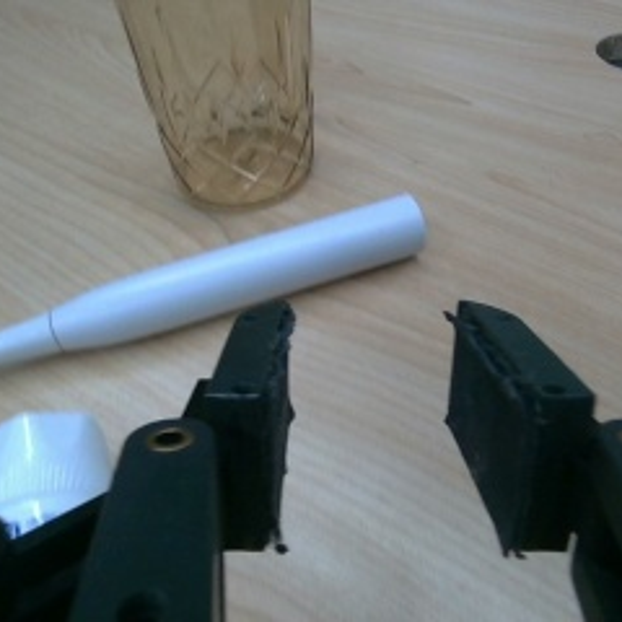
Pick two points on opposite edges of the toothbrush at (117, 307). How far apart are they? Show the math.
Real size ≈ 2.3 cm
Edge pixels: (110, 284), (128, 341)
Size in pixels = √((128 - 110)² + (341 - 284)²) = 60 px
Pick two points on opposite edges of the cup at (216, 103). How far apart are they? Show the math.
Real size ≈ 6.9 cm
Edge pixels: (149, 103), (312, 103)
Size in pixels = 312 - 149 = 163 px
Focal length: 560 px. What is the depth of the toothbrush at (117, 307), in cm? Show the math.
Distance from the camera = focal length × real size / size in pixels = 560 × 2.3 / 60 = 21.5 cm
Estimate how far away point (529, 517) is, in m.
0.077
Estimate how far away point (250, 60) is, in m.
0.218
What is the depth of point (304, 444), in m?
0.190
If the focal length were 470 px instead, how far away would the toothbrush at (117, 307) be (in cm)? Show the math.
Distance from the camera = focal length × real size / size in pixels = 470 × 2.3 / 60 = 18.0 cm
